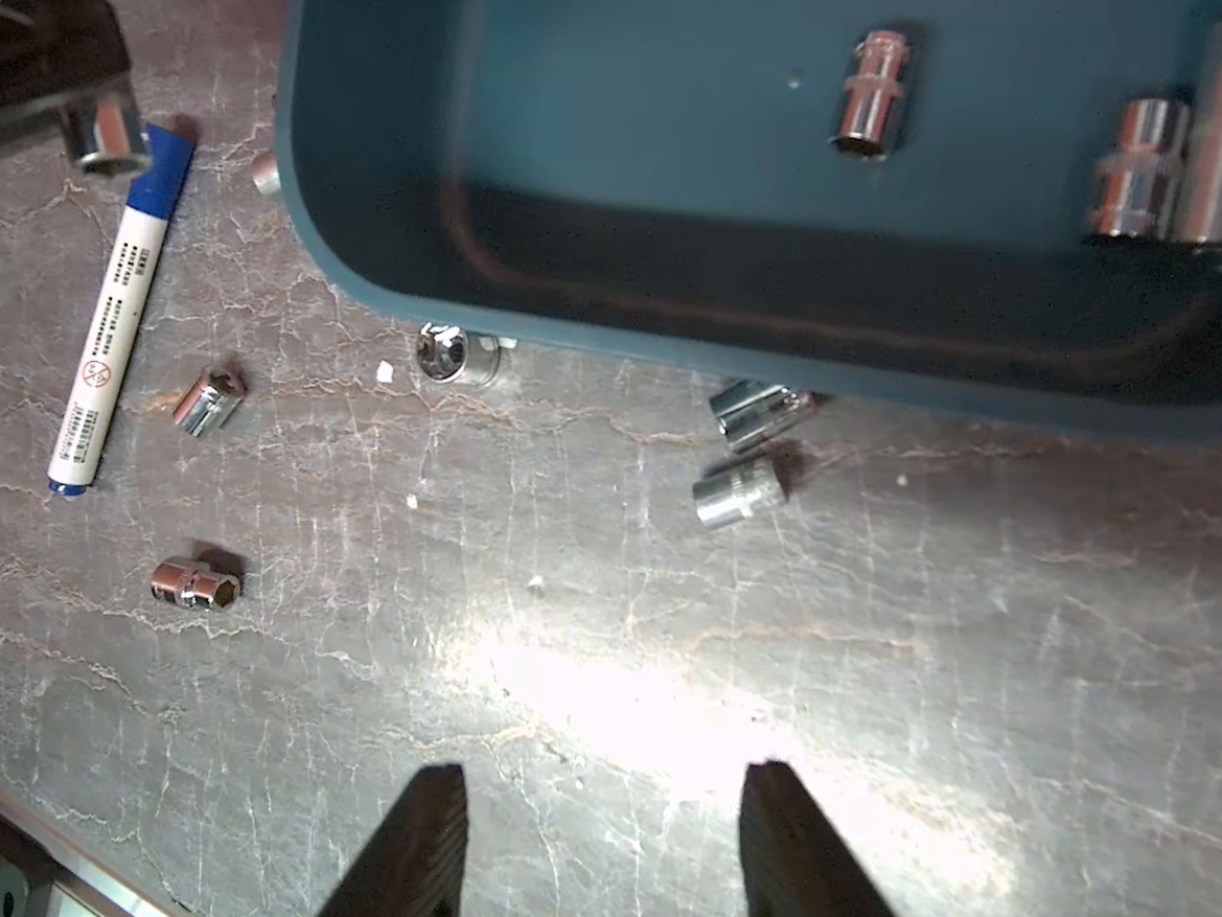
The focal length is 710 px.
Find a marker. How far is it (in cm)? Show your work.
Location: (169, 160)
Edge pixels: (65, 496), (172, 132)
Size in the image = √((172 − 65)² + (496 − 132)²) = 379 px
True size ≈ 14.4 cm
Depth = focal length × true size ÷ size in the image = 710 × 14.4 ÷ 379 = 27.0 cm
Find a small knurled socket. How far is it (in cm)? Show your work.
Location: (190, 582)
Edge pixels: (152, 575), (238, 592)
Size in the image = √((238 − 152)² + (592 − 575)²) = 88 px
True size ≈ 3.3 cm
Depth = focal length × true size ÷ size in the image = 710 × 3.3 ÷ 88 = 26.6 cm
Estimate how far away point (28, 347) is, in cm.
31.6
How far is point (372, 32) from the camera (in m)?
0.20
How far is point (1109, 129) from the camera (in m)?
0.17
